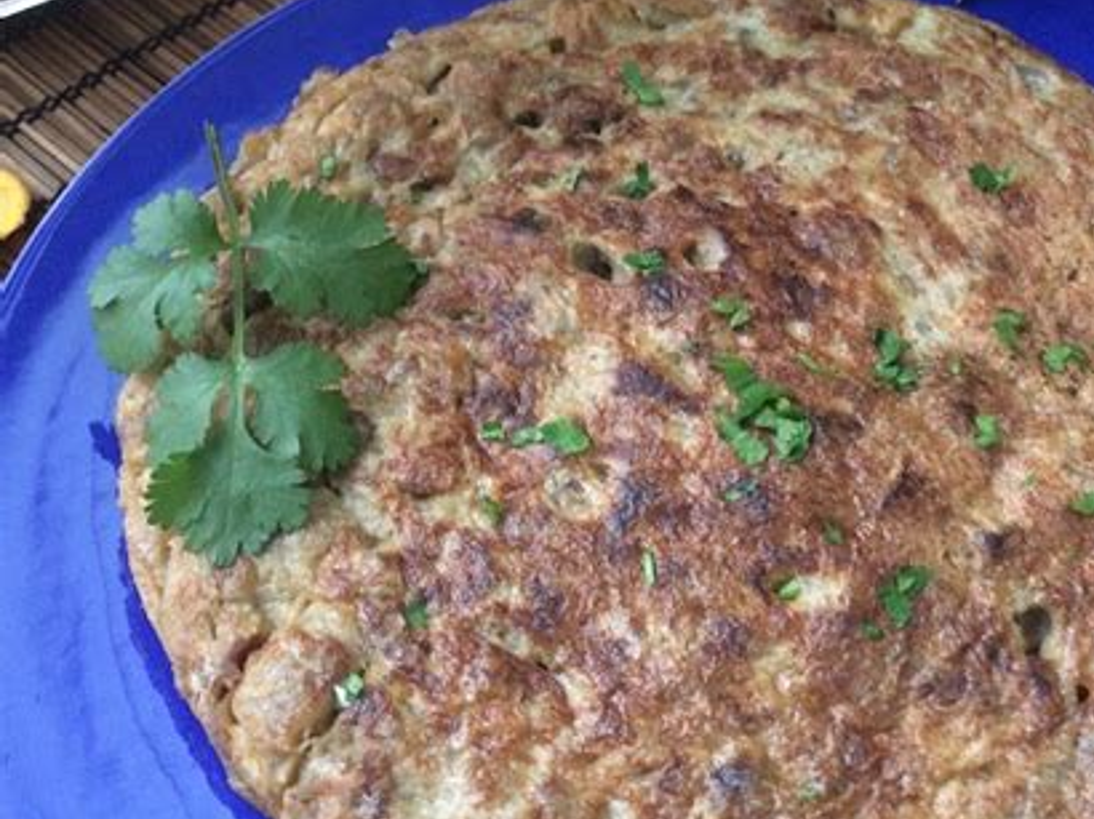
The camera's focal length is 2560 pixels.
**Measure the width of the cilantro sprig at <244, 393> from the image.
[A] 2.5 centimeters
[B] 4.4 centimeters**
B

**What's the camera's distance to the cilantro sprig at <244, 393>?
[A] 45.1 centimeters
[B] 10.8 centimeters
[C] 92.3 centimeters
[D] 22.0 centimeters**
A

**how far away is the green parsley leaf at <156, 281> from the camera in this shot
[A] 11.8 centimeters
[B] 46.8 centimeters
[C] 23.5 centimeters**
B

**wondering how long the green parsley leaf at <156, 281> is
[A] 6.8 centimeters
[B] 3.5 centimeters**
B

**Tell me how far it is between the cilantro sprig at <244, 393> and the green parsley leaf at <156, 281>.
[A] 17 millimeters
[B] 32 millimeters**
B

